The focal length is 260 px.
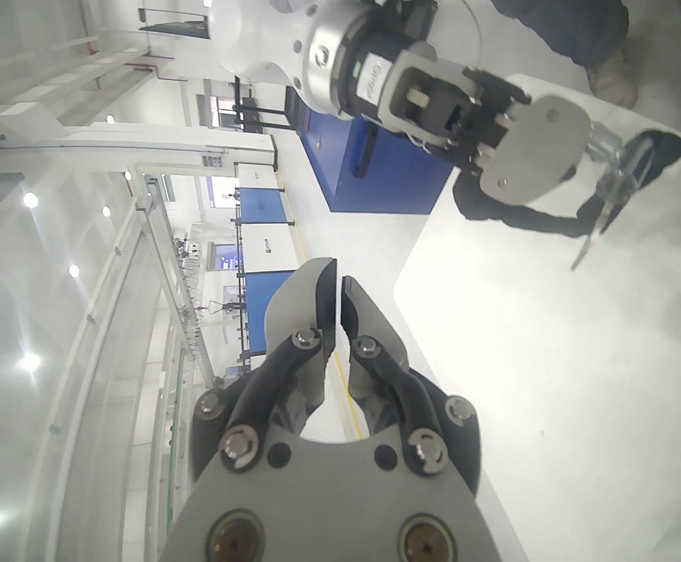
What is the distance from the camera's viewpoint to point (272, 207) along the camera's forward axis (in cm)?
540.5

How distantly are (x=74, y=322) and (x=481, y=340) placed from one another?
234.25 inches

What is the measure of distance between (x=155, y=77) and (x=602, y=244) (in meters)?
8.378

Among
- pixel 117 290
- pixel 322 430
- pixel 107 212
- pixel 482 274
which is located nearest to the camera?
pixel 482 274

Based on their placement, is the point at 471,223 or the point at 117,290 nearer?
the point at 471,223

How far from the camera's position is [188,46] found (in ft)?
16.578

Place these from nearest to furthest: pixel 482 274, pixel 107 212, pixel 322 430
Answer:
pixel 482 274, pixel 322 430, pixel 107 212

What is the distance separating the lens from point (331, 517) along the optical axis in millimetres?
51

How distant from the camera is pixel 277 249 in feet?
15.225

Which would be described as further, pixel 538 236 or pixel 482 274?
pixel 482 274

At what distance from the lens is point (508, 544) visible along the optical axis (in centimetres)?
106.4

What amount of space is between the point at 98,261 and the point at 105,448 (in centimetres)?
354.0

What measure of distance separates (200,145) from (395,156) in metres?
6.364

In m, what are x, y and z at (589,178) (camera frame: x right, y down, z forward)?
(0.351, -0.139, 0.318)

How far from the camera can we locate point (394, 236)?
1.928 metres

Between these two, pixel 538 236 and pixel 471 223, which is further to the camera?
pixel 471 223

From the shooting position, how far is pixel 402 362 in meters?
0.088

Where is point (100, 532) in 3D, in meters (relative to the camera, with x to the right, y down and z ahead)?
(-3.117, 3.406, 2.965)

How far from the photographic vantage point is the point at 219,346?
5489mm

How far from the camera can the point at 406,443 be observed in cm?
6.1

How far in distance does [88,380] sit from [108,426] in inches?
33.29

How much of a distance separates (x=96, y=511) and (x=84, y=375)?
1.950 m

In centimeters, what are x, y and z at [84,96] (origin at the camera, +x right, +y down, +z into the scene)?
(-536.5, -402.4, 498.7)
